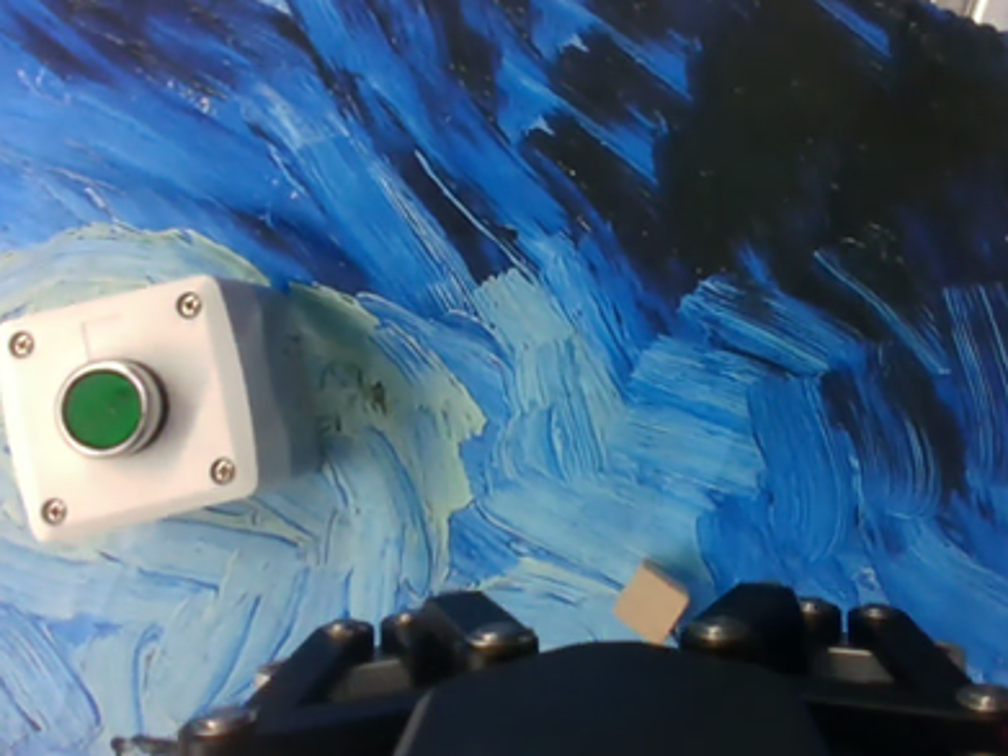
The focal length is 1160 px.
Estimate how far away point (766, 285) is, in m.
0.415
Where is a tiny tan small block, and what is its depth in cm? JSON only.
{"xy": [653, 602], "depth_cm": 39.3}
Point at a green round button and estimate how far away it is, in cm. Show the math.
Position in the image: (101, 408)
Edge pixels: (63, 408), (143, 408)
Size in pixels = 143 - 63 = 80 px
Real size ≈ 2.2 cm
Distance = focal length × real size / size in pixels = 1160 × 2.2 / 80 = 31.9 cm
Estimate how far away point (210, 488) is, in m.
0.343
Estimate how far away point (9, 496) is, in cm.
41.3
